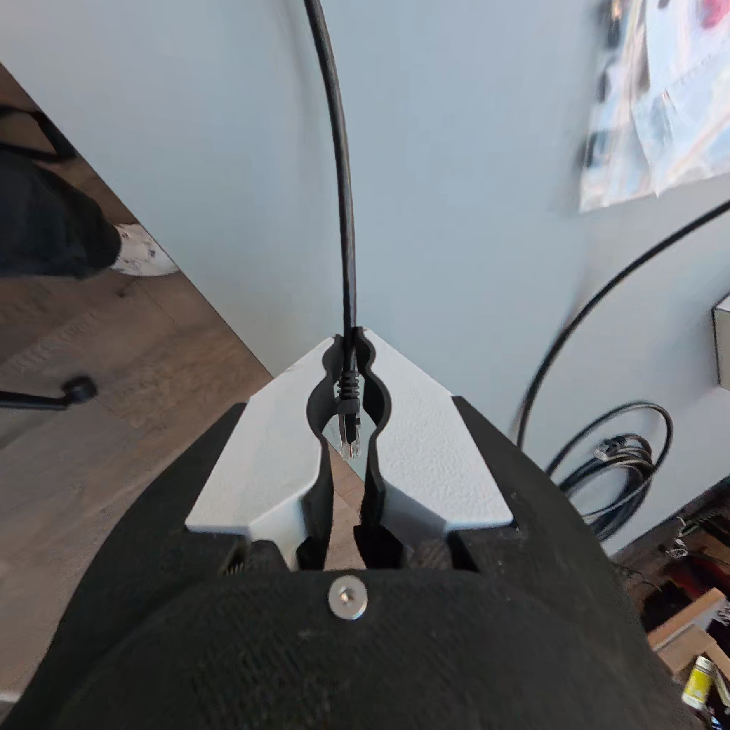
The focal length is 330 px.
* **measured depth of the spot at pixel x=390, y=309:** 21 cm
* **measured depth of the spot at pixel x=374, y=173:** 17 cm
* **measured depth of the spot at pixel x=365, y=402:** 11 cm
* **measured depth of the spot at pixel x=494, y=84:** 17 cm
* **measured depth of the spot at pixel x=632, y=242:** 26 cm
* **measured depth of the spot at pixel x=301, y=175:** 16 cm
